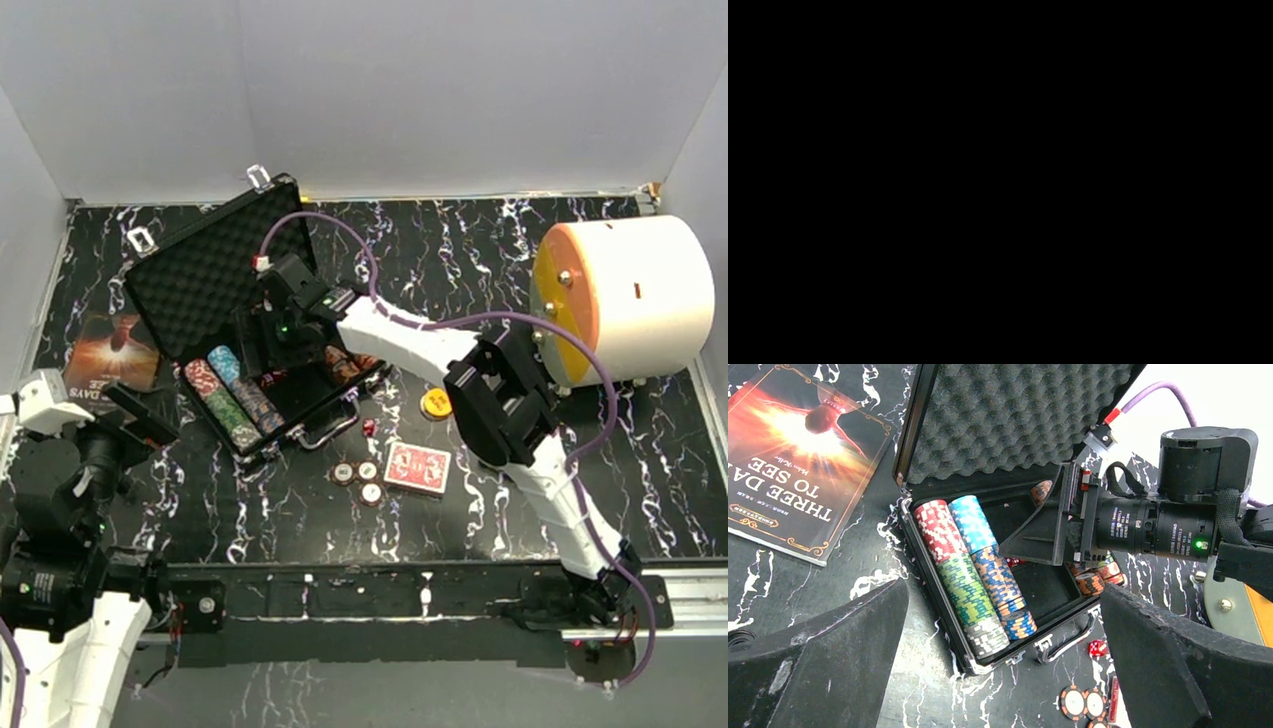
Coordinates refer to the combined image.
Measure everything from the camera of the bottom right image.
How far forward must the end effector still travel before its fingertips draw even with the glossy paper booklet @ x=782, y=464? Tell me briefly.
0.195 m forward.

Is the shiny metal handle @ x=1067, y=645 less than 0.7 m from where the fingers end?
Yes.

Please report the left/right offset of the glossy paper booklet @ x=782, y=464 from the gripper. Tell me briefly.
Maybe 0.226 m left.

